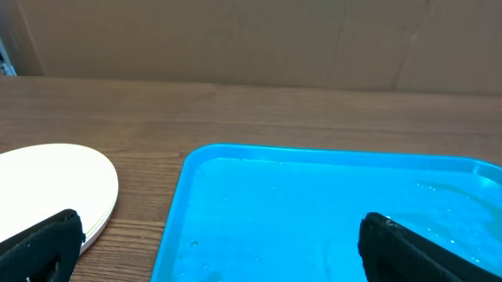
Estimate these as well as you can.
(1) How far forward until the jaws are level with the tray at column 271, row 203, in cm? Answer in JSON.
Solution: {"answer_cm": 18}
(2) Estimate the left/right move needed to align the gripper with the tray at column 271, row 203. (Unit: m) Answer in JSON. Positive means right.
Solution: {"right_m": 0.06}
